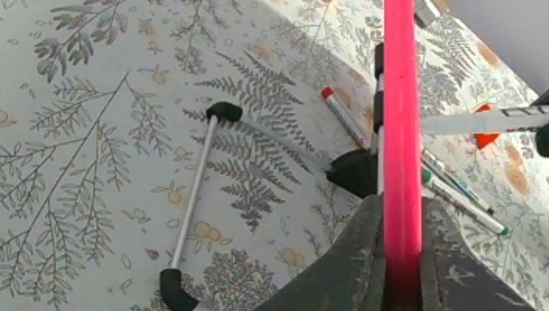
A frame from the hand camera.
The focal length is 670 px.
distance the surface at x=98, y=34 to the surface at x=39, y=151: 0.103 meters
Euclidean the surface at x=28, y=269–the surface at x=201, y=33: 0.226 meters
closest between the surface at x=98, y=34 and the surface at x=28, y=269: the surface at x=28, y=269
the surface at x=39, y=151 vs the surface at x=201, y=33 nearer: the surface at x=39, y=151
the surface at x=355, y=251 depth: 0.108 meters
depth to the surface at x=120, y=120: 0.408 meters
